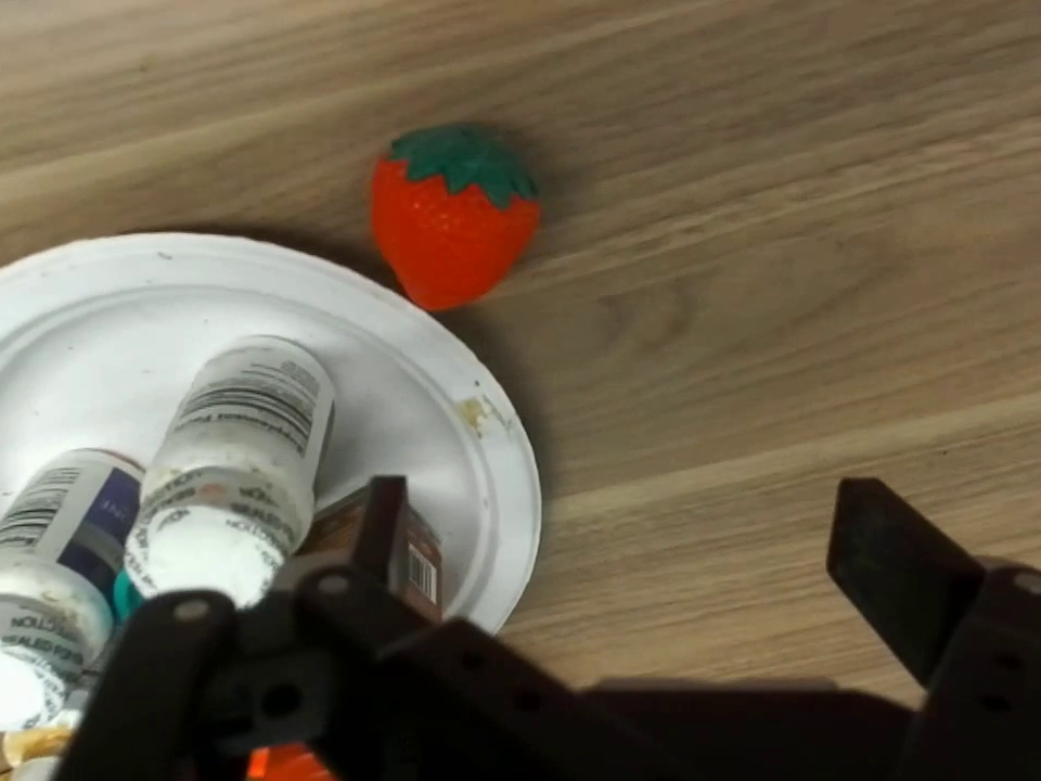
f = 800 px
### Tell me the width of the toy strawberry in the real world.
44mm

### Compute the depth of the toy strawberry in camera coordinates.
199mm

